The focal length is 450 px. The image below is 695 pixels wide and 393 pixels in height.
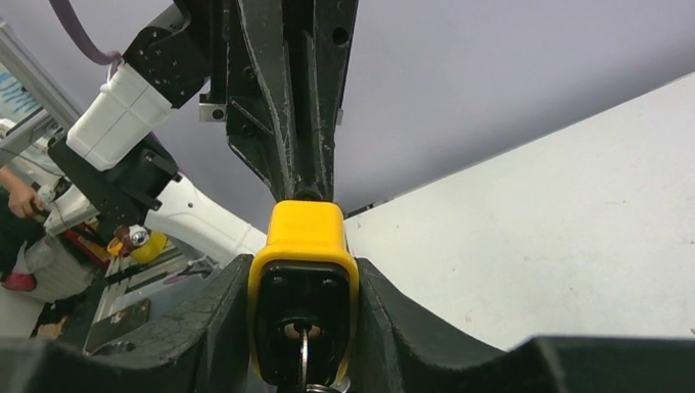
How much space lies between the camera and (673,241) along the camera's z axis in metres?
0.569

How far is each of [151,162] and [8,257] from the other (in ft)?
7.647

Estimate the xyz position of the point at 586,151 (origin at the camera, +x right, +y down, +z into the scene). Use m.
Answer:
(0.373, -0.070, 0.729)

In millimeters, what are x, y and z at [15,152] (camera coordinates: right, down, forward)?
(-655, -87, 820)

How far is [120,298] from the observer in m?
0.933

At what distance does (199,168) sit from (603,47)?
2.325 ft

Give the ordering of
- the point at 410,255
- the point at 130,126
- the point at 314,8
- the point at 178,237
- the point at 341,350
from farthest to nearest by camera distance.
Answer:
the point at 410,255, the point at 178,237, the point at 130,126, the point at 314,8, the point at 341,350

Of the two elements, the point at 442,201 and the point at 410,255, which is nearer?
the point at 410,255

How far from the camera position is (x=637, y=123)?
0.732m

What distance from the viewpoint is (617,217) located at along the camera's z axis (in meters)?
0.622

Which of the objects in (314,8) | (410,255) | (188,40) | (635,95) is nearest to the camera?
(314,8)

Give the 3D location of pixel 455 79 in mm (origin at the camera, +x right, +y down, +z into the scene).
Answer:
(175, -193, 753)

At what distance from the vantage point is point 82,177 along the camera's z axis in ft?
1.528

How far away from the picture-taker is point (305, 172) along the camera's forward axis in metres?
0.183

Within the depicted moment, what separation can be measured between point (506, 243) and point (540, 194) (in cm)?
10.4

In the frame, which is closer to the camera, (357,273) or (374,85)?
(357,273)

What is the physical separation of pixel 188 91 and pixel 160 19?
5.4 centimetres

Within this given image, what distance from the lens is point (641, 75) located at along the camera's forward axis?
802mm

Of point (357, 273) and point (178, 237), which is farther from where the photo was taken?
point (178, 237)

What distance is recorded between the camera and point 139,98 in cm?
36.8

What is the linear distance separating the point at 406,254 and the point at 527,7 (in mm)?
420

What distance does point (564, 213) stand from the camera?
25.91 inches

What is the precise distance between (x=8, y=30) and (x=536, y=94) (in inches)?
32.31
